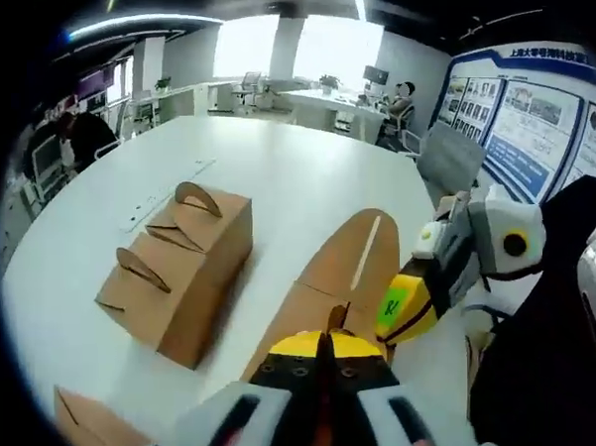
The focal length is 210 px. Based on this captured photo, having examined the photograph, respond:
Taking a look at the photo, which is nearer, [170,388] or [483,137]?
[170,388]

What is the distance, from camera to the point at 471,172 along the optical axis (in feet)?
3.518

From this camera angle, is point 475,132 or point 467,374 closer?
point 467,374

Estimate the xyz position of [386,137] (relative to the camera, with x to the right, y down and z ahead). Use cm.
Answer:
(139.8, -142.8, 300.1)

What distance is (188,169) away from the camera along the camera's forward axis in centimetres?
45.1

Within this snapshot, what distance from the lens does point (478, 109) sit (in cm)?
158.2

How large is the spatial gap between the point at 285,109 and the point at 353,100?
237.4 centimetres

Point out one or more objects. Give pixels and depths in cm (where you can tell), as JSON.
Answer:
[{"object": "held paper box", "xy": [329, 279]}, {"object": "white table", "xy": [285, 170], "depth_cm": 48.1}]

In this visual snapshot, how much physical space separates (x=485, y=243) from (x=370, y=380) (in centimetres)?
16.4

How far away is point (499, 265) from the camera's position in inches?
4.70

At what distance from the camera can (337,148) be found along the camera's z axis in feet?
2.160

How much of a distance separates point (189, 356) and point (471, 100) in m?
3.434

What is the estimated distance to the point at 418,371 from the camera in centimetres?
17.1

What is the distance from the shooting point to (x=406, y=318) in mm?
116

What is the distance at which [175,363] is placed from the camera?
0.158 m

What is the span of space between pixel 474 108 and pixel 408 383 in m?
3.125

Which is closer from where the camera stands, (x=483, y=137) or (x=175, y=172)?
(x=175, y=172)

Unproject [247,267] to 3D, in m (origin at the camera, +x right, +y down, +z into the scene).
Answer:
(-0.068, 0.058, 0.270)
